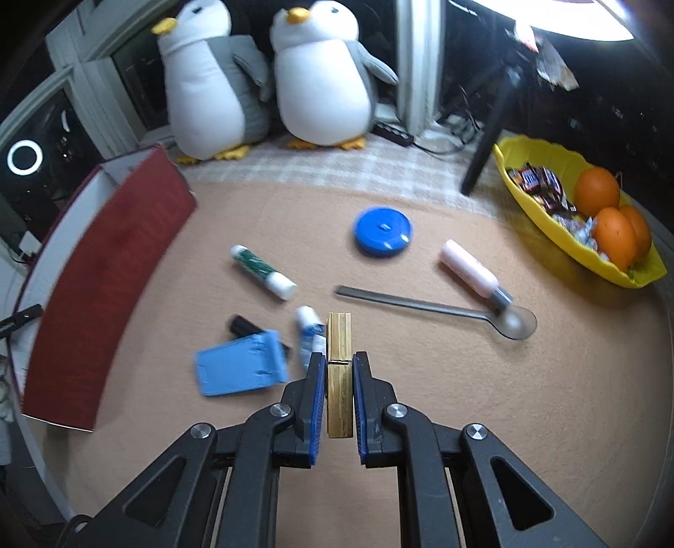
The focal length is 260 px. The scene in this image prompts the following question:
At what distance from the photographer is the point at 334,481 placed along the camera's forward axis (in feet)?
0.46

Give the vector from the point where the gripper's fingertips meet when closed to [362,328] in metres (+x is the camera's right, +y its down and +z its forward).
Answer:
(0.017, -0.011, 0.061)

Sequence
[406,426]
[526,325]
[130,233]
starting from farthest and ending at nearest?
[130,233] → [526,325] → [406,426]

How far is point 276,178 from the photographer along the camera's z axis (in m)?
0.28

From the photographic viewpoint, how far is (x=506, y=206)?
23.4 cm

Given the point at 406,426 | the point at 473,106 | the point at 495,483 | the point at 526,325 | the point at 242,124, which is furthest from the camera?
the point at 242,124

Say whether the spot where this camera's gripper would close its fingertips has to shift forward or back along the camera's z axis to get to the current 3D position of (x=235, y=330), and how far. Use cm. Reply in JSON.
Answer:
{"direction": "forward", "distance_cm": 5.4}

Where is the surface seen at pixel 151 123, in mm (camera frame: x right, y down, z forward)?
(-488, -443, 435)

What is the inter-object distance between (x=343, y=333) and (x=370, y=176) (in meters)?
0.21

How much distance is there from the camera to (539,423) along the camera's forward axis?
136 millimetres

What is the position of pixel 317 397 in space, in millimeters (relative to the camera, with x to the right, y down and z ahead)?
(-7, 37, 86)

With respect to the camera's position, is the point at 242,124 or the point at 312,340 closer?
the point at 312,340

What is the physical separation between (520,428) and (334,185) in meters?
0.29

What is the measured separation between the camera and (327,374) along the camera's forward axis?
0.369 ft

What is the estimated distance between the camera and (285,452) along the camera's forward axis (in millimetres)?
62

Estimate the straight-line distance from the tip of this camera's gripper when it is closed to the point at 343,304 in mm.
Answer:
76

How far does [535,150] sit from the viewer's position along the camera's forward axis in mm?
227

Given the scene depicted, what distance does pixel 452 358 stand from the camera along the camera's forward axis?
0.17m

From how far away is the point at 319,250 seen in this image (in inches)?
8.88

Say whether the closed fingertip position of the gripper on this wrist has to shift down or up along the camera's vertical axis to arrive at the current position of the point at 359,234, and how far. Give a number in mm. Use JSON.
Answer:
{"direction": "up", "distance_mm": 86}

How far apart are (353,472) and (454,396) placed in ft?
0.28

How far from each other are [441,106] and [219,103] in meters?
0.31

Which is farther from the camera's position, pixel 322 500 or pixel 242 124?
pixel 242 124

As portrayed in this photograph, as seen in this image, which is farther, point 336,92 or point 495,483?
point 336,92

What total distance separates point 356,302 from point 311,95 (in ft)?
0.77

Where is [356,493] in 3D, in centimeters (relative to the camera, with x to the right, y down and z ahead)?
(1.2, 13.3, 13.5)
